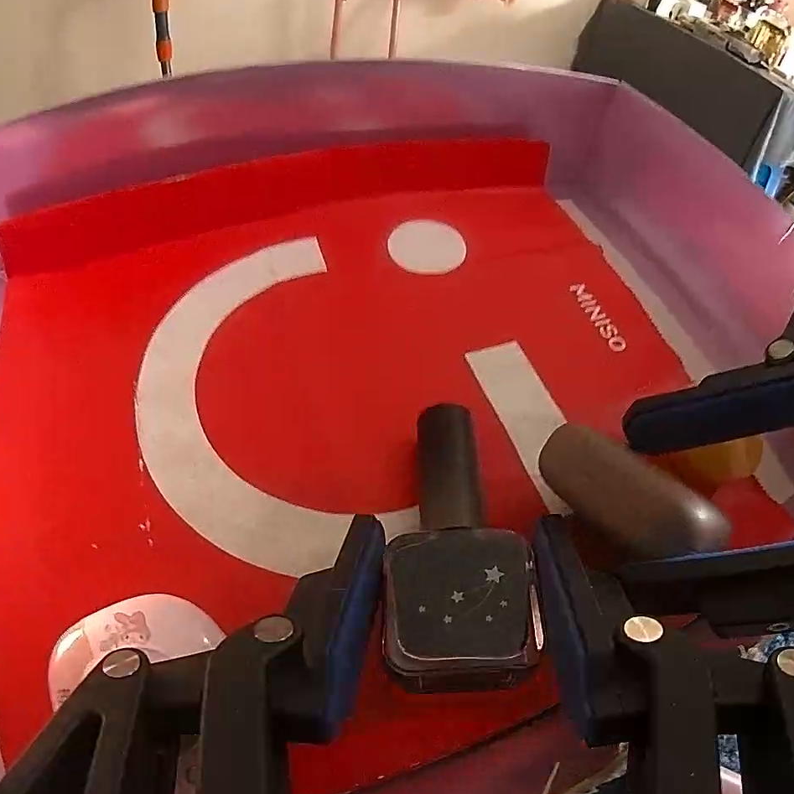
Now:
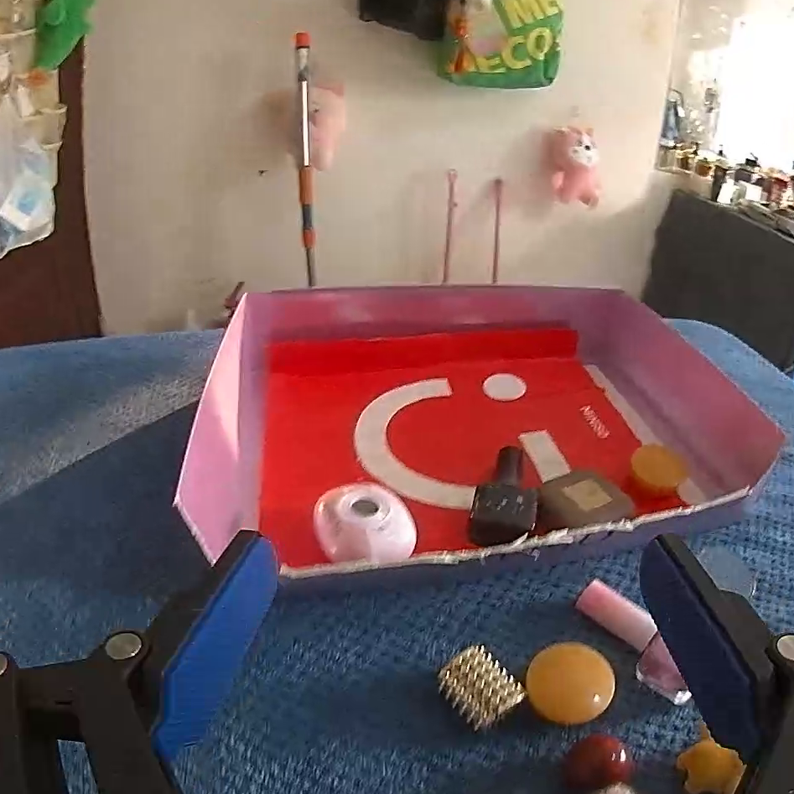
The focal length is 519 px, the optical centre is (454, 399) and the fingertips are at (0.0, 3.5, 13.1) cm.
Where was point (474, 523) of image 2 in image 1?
[400, 684]
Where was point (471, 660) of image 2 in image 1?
out of view
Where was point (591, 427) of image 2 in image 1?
[595, 328]
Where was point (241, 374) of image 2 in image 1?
out of view
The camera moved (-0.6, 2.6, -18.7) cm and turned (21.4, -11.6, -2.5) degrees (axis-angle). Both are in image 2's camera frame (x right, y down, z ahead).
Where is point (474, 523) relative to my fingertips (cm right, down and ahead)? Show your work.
Same point in image 1: (400, 684)
Lens distortion: large, but it mostly cancels out here
Corrected for the turn = (400, 684) rotated by (-21.4, 11.6, 2.5) degrees = (484, 1018)
Shift in y = 1018 - 523 = 495 px
Pixels from centre = 1018 - 399 = 619 px
Depth = (focal length * move down - pixels from centre * move ahead) / shift = (519 * 2.6 - 619 * (-18.7)) / 495 = (1349.4 - (-11575.3)) / 495 = 12924.7 / 495 = 26.1 cm
Right of the camera = (x - centre x) * depth / focal length = (474 - 454) * 26.1 / 519 = 1.0 cm
Down from the camera = (y - centre y) * depth / focal length = (523 - 399) * 26.1 / 519 = 6.2 cm
From the fingertips = (right, down, depth) - fingertips = (1.0, 6.2, 26.1) - (0.0, 3.5, 13.1) = (1.0, 2.7, 13.0) cm
Between the fingers? no
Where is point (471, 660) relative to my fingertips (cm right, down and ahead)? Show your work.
Same point in image 1: out of view, so can't triangulate
Depth ~ 18.7 cm
Right of the camera ~ 0.7 cm
Down from the camera ~ 10.3 cm
From the fingertips = (right, down, depth) - fingertips = (0.7, 10.3, 18.7) - (0.0, 3.5, 13.1) = (0.7, 6.8, 5.6) cm
Between the fingers? no
